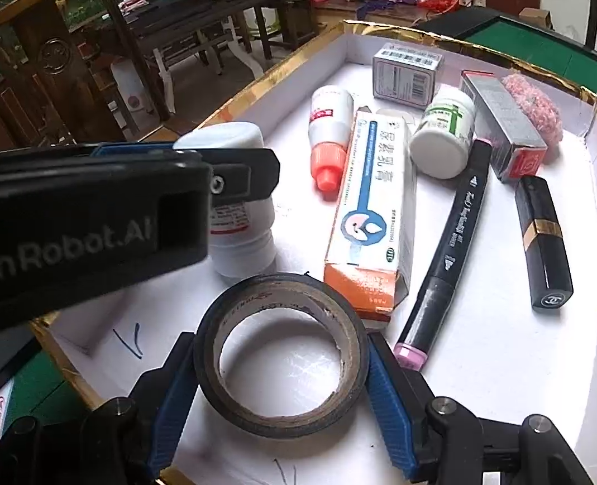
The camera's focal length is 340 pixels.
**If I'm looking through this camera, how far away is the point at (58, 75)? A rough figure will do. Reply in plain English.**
Somewhere near 60 cm.

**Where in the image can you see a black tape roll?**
(281, 354)

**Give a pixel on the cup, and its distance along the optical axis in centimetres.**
I can't find the cup in this picture.

